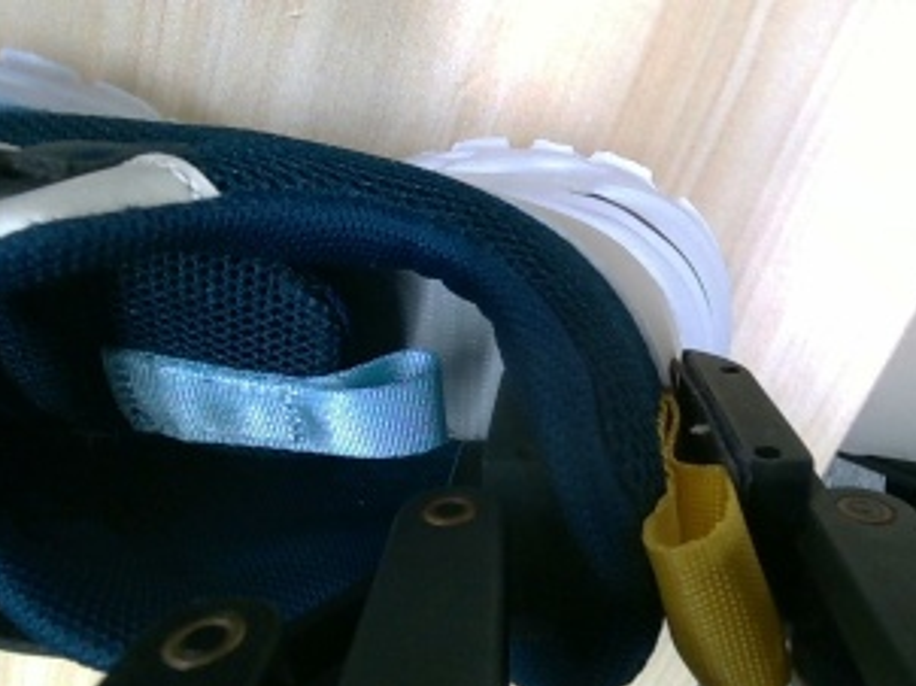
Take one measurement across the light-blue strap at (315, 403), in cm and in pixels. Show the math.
True size ~ 5.0 cm
Endpoints: (119, 403), (441, 403)
Apparent size = 441 - 119 = 322 px
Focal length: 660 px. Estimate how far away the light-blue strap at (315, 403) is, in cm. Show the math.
Depth = focal length * true size / apparent size = 660 * 5.0 / 322 = 10.2 cm
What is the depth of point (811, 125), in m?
0.18
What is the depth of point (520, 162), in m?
0.16
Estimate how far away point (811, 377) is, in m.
0.21
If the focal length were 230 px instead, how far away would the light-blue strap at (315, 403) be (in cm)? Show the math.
Depth = focal length * true size / apparent size = 230 * 5.0 / 322 = 3.6 cm
